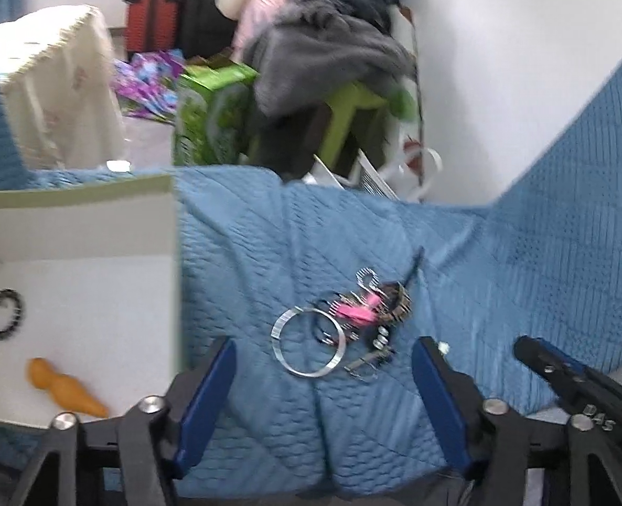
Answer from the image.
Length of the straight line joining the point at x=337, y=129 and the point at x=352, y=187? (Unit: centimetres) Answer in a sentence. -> My estimate is 13.7 cm.
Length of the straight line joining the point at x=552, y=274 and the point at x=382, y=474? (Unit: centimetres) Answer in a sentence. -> My estimate is 37.9 cm.
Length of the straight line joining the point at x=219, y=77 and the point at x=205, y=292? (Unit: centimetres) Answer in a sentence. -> My estimate is 59.3 cm.
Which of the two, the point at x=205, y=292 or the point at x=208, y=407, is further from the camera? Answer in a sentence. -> The point at x=205, y=292 is farther.
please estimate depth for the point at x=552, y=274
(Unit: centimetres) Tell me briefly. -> Somewhere near 38.7 cm.
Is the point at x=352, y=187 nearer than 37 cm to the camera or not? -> Nope
